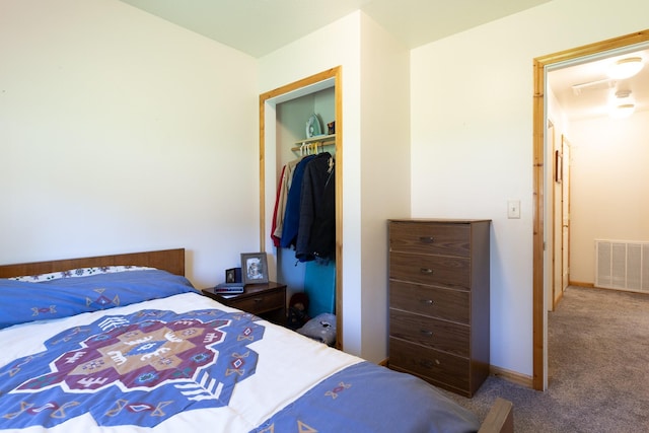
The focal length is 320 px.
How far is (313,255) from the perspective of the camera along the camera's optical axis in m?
2.51

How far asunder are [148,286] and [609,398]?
8.95ft

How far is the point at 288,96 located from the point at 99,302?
6.46 feet

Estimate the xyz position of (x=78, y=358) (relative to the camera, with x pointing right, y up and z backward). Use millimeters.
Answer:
(-805, -465, -1062)

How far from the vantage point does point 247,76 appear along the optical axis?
9.16 feet

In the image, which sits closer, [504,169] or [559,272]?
[504,169]

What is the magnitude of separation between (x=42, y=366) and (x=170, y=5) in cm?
212

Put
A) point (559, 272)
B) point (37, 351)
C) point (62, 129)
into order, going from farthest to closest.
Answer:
point (559, 272), point (62, 129), point (37, 351)

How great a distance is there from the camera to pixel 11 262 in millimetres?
1691

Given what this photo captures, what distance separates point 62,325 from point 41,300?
16cm

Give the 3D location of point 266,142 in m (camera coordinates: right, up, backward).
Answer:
(-0.51, 0.65, -2.85)

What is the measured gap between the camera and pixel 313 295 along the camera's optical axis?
2.97m

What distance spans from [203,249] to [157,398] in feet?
5.74

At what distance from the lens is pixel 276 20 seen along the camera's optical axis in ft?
7.35

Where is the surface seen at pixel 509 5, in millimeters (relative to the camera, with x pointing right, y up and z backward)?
(1169, 1332, -2051)

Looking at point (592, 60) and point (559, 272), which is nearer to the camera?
point (592, 60)

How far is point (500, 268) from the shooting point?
2.23 metres

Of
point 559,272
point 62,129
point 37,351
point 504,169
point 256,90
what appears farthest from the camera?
point 559,272

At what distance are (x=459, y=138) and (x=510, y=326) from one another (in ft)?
4.44

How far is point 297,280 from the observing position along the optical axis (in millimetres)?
3088

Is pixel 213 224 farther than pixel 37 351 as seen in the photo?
Yes

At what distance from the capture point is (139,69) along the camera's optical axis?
2.15 meters

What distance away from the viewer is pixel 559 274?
3975 millimetres
